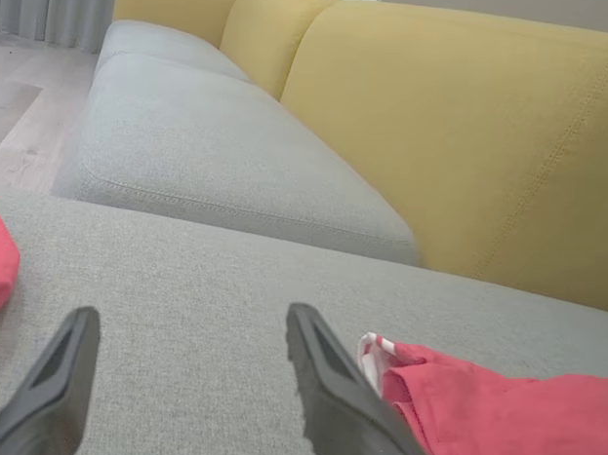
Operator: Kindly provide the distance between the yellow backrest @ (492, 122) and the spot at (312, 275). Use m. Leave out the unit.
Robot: 0.495
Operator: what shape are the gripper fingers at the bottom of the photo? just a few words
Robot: long, slanted and narrowing towards the tips
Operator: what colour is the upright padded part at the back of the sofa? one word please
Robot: yellow
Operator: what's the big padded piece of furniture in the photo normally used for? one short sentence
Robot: it's used for sitting or lounging on.
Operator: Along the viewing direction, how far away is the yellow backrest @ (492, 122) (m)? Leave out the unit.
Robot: 0.810
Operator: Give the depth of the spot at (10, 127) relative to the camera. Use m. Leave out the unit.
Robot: 1.530
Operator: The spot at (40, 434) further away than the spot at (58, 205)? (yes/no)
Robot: no
